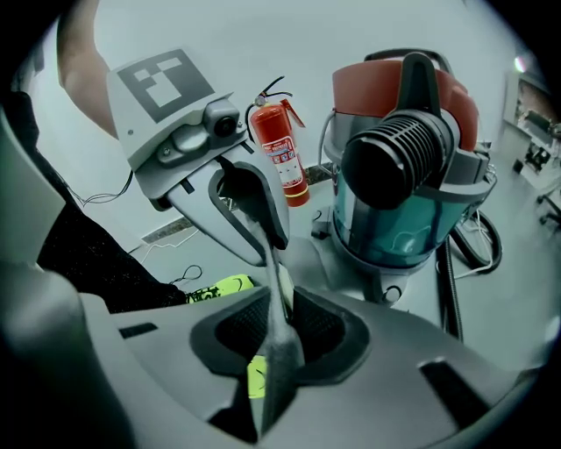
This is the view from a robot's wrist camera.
Is pixel (226, 238) less than 4.5 cm away from where the picture was taken? Return a boolean.
=> false
Of pixel (191, 200) and pixel (343, 227), which is a longer way from the camera?
=> pixel (343, 227)
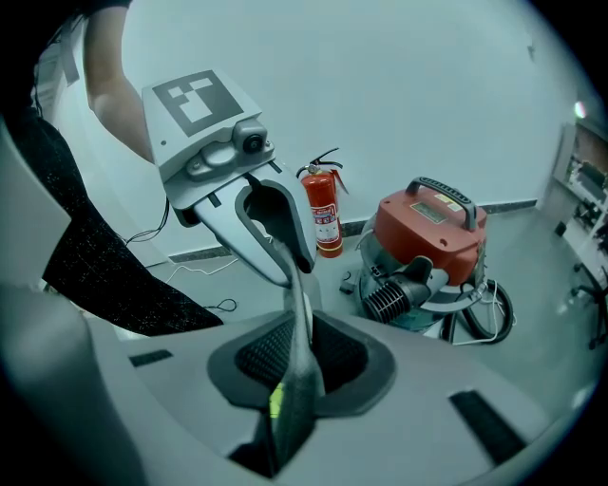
Is pixel (392, 294) less than 40 cm away from where the picture was taken? Return a boolean.
=> true
Of pixel (344, 227) and pixel (315, 196), which is a longer way from the camera?
=> pixel (344, 227)
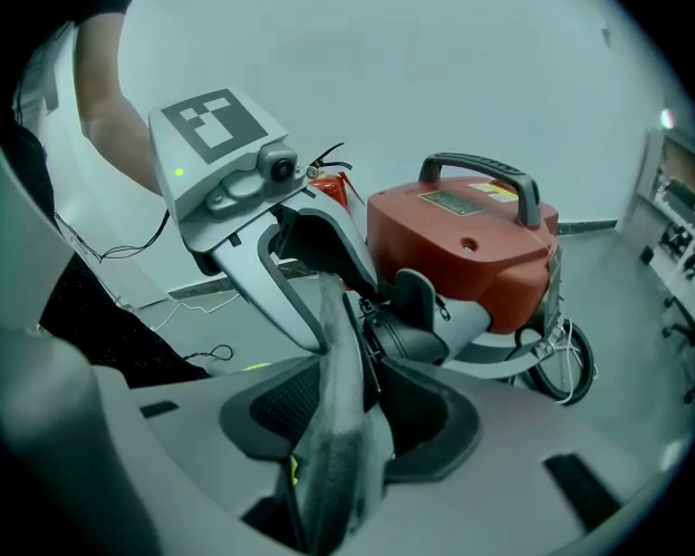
Is pixel (443, 133) less than 70 cm away from where the picture was taken? Return a boolean.
=> true
Of pixel (492, 218) and pixel (310, 168), which is a longer way from the camera?
=> pixel (310, 168)
